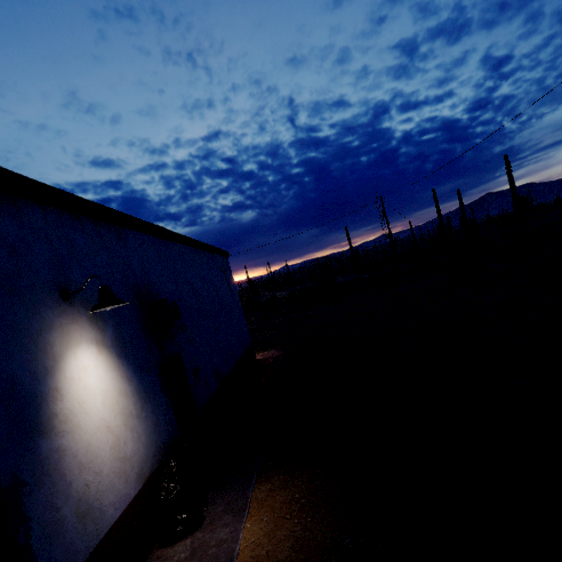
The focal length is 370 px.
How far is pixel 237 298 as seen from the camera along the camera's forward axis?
1598 cm

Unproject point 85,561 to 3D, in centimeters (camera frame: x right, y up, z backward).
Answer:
(-205, -292, -368)

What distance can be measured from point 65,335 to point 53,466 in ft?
4.92

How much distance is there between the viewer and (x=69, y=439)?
4.00 meters

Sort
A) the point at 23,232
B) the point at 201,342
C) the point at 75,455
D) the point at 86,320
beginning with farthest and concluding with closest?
the point at 201,342 > the point at 86,320 > the point at 23,232 > the point at 75,455

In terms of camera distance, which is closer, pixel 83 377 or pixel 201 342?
pixel 83 377

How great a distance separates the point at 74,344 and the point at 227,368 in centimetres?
701

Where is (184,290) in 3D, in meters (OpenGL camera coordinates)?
(-2.46, -0.27, -9.35)

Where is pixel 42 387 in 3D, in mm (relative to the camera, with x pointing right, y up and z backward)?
(-2524, -1137, -3880)

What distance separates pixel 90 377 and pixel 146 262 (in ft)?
10.8

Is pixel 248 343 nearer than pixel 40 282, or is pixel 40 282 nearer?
pixel 40 282

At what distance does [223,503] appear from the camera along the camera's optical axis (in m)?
5.45

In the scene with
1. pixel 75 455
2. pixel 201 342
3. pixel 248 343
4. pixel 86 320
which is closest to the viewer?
pixel 75 455

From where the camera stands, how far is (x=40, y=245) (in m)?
4.56

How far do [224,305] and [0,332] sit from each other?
9684mm

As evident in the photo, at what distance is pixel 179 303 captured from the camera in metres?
7.50

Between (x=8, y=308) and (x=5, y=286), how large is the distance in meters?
0.24

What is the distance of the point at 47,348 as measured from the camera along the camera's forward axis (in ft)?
13.5

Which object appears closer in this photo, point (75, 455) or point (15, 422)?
point (15, 422)

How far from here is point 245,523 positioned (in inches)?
189

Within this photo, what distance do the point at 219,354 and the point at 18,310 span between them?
285 inches

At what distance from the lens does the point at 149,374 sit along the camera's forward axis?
623cm

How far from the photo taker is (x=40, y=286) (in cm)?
433
